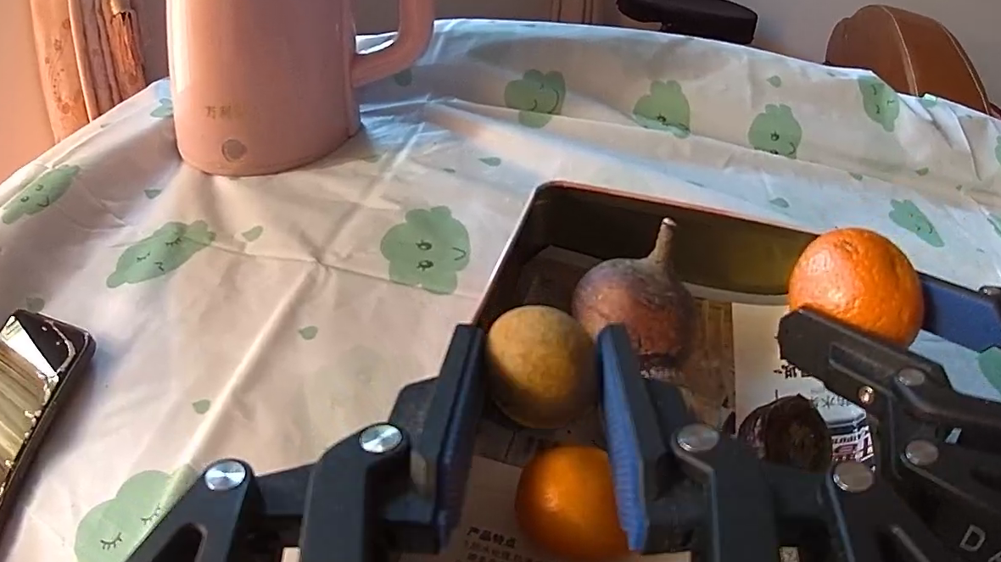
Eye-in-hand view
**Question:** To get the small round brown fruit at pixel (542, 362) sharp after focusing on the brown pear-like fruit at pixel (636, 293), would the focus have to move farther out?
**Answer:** no

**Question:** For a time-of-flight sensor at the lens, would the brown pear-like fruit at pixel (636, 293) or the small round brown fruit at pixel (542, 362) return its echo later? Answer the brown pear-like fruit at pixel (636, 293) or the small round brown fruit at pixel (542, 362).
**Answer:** the brown pear-like fruit

